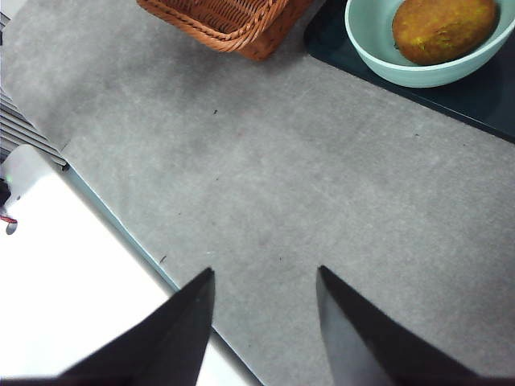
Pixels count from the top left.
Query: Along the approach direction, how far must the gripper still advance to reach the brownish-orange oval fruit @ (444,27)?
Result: 18.2 cm.
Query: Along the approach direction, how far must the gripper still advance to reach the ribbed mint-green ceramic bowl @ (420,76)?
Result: 16.6 cm.
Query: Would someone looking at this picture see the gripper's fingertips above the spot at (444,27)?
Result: No.
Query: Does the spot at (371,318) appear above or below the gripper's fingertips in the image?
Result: Below.
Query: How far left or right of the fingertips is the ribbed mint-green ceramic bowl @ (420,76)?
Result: Right 11.0 cm.
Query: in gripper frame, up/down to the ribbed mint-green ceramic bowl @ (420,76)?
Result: Up 5.5 cm.
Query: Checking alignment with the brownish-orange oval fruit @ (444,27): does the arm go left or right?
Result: Right.
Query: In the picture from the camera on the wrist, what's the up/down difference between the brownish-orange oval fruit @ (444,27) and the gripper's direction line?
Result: Up 8.8 cm.
